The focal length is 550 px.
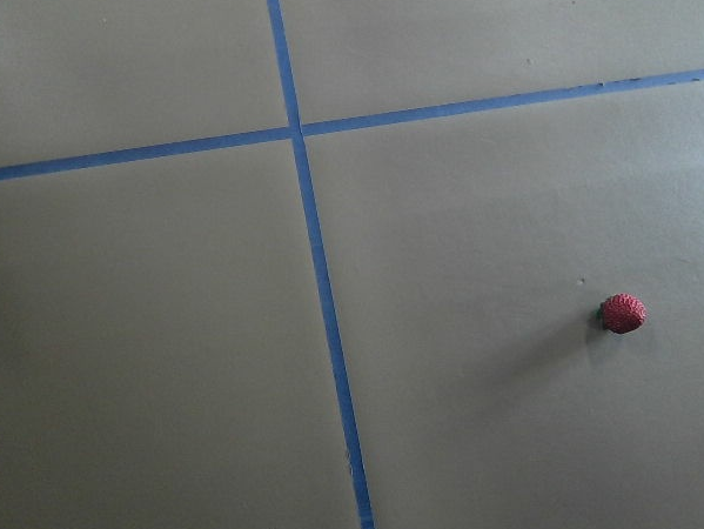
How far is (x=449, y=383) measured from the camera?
419mm

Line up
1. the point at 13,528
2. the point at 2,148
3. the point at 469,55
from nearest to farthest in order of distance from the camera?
the point at 13,528, the point at 2,148, the point at 469,55

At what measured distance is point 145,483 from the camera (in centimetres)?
39.1

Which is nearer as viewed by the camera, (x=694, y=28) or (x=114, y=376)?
(x=114, y=376)

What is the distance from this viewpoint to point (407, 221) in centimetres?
43.5

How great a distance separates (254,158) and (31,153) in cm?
16.7

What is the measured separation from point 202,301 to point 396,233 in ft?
0.518

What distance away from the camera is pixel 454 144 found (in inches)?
17.61

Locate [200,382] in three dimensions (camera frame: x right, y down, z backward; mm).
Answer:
(-112, 87, -404)

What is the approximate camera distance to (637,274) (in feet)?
1.456

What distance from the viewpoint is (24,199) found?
1.354 feet

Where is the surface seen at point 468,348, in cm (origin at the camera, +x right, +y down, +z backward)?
(9.1, 6.5, -42.4)

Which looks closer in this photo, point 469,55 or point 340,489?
point 340,489

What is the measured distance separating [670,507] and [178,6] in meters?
0.557

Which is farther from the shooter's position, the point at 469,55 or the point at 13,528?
the point at 469,55

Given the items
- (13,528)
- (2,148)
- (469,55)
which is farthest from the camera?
(469,55)

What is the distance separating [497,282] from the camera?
0.433 meters

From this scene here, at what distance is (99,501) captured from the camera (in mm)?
387

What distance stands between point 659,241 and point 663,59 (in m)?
0.164

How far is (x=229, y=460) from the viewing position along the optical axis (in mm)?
398

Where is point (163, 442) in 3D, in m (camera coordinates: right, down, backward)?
(-0.136, 0.129, -0.396)

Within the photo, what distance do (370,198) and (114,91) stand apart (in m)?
0.217

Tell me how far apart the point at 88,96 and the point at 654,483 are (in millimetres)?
533
